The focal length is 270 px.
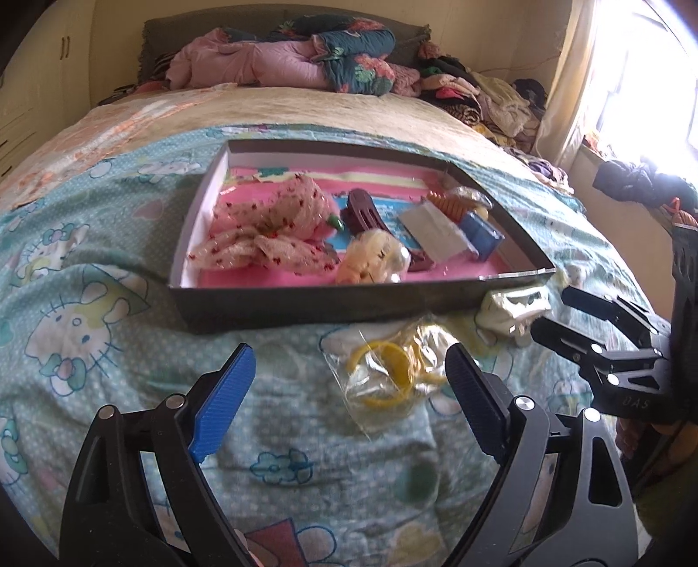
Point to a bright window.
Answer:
(646,66)

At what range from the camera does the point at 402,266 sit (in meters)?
0.16

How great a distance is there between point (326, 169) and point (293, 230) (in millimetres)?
168

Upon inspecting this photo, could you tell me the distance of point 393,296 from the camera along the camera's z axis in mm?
148

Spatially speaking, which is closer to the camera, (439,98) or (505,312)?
(505,312)

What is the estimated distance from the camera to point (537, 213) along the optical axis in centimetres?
34.4

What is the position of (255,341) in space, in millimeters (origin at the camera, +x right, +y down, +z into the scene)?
(-49, 34, 134)

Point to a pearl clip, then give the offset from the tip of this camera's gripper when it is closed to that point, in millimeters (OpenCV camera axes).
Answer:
[375,262], offset (16, -44, 23)

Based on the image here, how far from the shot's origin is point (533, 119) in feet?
4.29

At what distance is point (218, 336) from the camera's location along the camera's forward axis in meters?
0.13

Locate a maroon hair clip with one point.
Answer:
[371, 223]

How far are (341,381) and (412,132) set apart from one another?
2.089 ft

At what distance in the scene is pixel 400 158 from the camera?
32.6 centimetres

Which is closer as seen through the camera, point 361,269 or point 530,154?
point 361,269

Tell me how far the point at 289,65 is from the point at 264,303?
117.9 cm

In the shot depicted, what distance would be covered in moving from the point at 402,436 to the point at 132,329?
16.6 centimetres

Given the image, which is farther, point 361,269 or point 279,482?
point 361,269

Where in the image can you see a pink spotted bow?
(271, 231)

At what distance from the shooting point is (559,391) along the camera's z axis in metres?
0.15

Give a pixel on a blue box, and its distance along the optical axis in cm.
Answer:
(482, 233), 22.8 cm

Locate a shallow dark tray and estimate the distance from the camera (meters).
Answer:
(306,301), 0.134 meters

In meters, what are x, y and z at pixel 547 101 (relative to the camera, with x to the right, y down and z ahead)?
(1.445, -1.282, 1.221)

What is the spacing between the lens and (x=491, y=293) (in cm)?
17.1
